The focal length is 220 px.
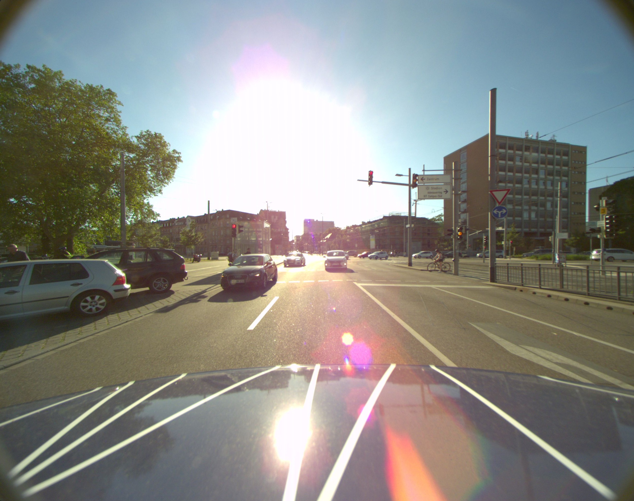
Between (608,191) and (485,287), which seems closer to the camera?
(485,287)

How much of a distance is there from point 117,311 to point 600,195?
338ft

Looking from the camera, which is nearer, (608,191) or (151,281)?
(151,281)

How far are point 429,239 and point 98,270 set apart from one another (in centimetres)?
8699

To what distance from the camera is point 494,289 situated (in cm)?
935

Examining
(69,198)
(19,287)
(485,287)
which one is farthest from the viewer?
(69,198)

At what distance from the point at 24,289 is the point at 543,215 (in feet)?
362

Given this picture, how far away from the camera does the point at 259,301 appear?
24.1ft

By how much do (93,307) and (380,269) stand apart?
1620 cm

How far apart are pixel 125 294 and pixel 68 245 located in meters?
37.0

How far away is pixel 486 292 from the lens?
345 inches

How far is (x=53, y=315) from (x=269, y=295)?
5.25 meters

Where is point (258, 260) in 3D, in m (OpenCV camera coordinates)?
(-2.68, 0.33, 9.99)

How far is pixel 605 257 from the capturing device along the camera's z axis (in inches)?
1154

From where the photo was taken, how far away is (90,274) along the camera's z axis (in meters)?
5.54

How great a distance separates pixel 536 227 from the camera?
247 ft

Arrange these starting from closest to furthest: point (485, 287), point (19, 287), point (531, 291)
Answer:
1. point (19, 287)
2. point (531, 291)
3. point (485, 287)

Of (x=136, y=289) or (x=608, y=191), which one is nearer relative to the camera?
(x=136, y=289)

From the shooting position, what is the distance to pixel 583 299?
686cm

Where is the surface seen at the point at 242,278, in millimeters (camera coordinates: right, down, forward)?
(-2827, 932, 8299)

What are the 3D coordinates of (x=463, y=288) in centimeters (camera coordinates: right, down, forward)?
(627, 152, 960)

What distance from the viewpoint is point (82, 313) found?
5.41 metres

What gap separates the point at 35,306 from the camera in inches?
188
